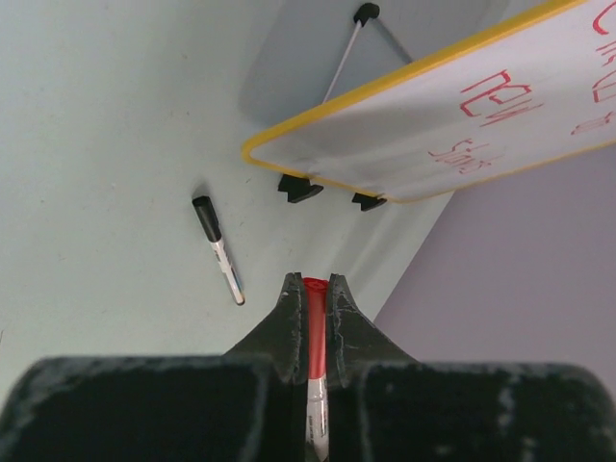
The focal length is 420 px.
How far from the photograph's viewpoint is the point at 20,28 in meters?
0.173

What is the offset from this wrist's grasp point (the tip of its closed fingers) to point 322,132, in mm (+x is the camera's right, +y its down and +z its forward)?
(5, -81, 112)

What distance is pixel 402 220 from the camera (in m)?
0.677

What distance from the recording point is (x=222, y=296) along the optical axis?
38.2 centimetres

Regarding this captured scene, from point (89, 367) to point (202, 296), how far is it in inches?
13.15

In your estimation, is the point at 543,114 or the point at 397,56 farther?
the point at 397,56

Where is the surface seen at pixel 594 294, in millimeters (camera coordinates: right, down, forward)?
(523, 115, 728)

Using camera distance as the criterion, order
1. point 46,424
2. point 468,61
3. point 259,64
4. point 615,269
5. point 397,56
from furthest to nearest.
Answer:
point 615,269, point 397,56, point 259,64, point 468,61, point 46,424

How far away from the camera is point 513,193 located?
0.829m

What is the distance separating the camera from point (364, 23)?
0.335 meters

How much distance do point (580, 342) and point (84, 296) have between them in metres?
0.794

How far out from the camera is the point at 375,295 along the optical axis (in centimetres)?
76.5

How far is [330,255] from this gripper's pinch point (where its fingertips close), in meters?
0.375

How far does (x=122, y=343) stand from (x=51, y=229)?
120 mm

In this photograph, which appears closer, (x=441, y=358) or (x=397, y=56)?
(x=397, y=56)

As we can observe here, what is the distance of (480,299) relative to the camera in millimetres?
805

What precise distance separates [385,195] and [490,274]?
446 mm

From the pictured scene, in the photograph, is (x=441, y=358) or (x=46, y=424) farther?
(x=441, y=358)

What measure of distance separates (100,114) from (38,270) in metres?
0.093

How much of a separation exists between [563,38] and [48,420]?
0.246 metres

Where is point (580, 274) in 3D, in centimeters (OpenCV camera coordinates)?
(50.9, 8.2, 74.5)

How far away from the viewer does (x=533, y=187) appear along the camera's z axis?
0.816 m

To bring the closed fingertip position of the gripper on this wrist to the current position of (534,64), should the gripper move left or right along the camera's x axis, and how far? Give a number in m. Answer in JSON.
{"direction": "right", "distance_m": 0.120}

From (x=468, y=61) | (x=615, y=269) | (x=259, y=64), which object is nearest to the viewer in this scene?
(x=468, y=61)

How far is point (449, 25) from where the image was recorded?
46.4 centimetres

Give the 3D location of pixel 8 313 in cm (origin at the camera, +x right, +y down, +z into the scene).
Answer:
(-16.3, 4.5, 23.0)

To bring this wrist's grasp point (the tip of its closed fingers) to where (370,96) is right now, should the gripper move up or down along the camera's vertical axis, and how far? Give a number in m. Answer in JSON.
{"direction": "up", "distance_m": 0.092}
